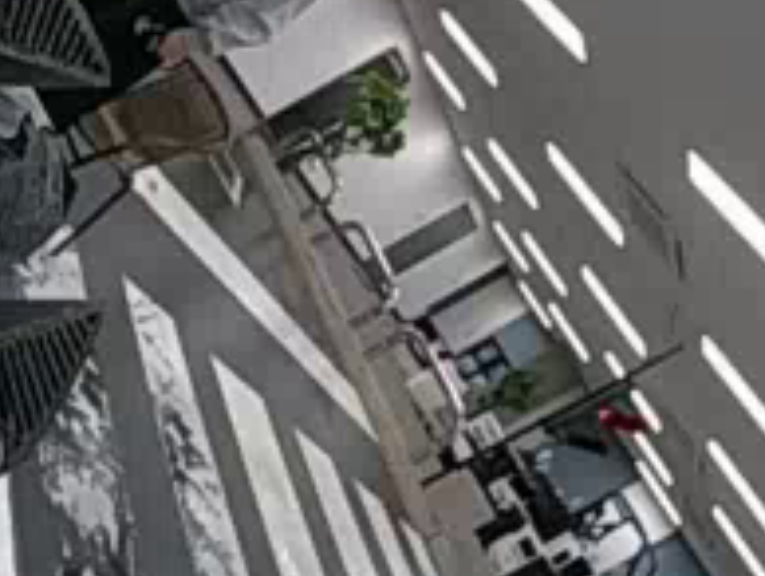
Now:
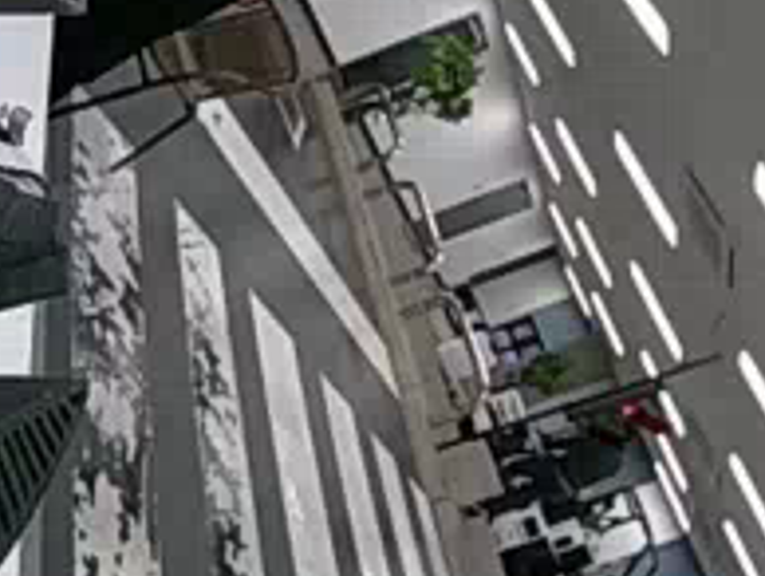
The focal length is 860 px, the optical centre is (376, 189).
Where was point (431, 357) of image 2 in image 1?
[402, 393]
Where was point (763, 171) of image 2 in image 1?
[695, 159]
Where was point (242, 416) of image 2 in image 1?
[222, 484]
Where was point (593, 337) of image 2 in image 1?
[557, 347]
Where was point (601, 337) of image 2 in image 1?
[564, 346]
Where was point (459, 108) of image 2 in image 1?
[392, 142]
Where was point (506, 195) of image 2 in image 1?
[451, 221]
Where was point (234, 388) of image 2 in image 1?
[210, 457]
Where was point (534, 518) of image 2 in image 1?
[529, 538]
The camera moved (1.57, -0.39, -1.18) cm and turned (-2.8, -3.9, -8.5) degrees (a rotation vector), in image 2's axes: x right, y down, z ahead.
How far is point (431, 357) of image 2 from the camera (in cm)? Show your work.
In image 1: (402, 393)
Lens distortion: small
With the camera's turn undone = (402, 393) rotated by (2.8, 3.9, 8.5) degrees = (433, 356)
Shift in x = 433 - 431 = 2 px, too small to triangulate
Depth: about 804.9 cm
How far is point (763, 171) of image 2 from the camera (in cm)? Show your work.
In image 1: (695, 159)
Lens distortion: small
With the camera's turn undone = (695, 159) rotated by (2.8, 3.9, 8.5) degrees = (768, 169)
Shift in x = 768 - 763 = 5 px, too small to triangulate
Depth: about 467.0 cm
